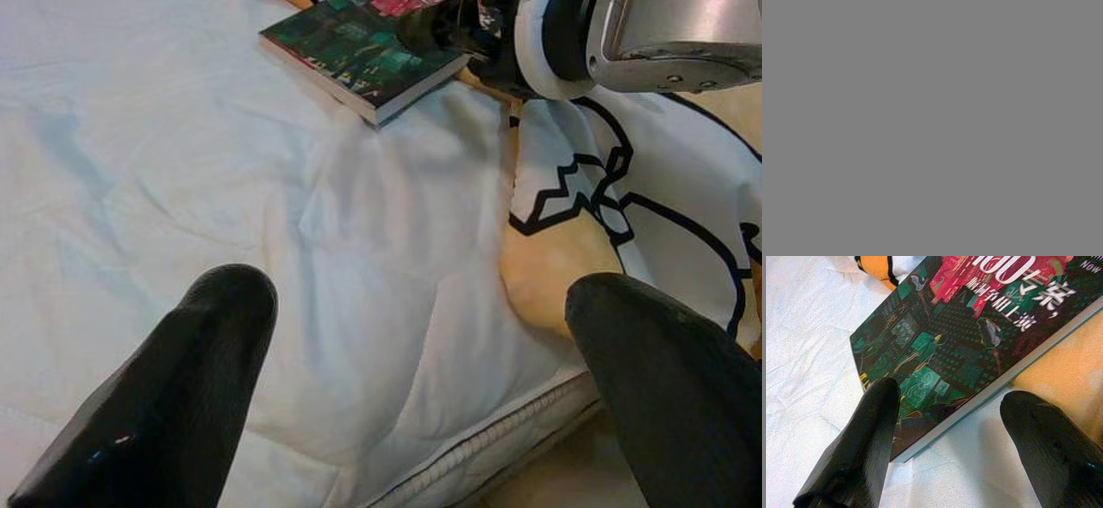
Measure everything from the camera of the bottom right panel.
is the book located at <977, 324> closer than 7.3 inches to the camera yes
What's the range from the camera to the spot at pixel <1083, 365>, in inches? around 3.8 inches
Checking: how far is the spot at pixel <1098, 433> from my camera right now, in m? around 0.085 metres
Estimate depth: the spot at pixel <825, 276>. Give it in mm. around 319 millimetres
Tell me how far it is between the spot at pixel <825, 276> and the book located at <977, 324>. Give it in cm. around 29.6 centimetres
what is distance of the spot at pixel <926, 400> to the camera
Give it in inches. around 5.1 inches
